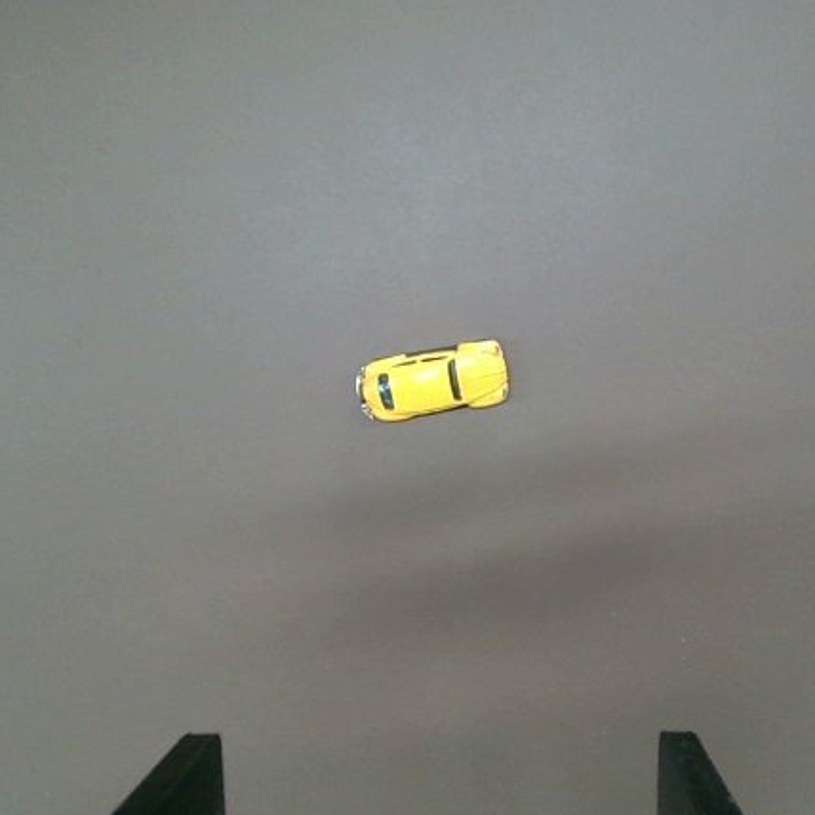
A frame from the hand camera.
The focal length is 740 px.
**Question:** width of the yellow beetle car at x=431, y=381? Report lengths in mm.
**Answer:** around 43 millimeters

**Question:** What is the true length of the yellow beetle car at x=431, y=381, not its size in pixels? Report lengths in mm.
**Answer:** around 109 millimeters

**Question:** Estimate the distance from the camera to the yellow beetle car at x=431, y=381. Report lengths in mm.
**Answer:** around 520 millimeters

